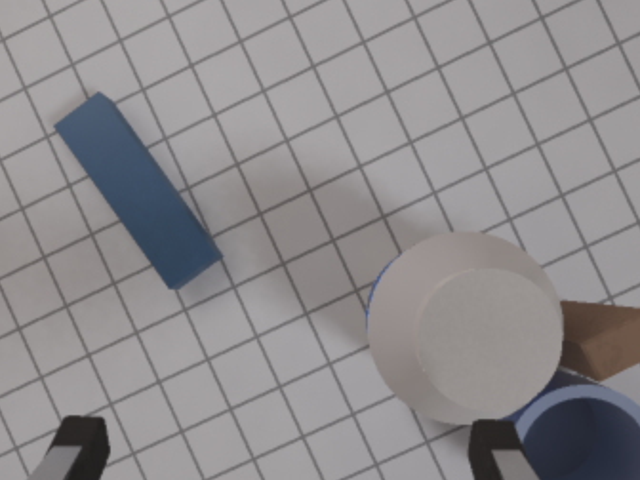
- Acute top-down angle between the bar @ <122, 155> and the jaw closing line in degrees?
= 54
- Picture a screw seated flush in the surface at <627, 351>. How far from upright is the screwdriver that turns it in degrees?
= 1
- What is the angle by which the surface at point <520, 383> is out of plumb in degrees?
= 90
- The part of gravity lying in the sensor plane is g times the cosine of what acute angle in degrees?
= 85
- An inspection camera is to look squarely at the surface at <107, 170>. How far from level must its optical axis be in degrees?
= 90
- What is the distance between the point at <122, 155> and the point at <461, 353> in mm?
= 157
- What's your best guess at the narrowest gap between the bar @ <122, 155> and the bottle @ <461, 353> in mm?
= 57
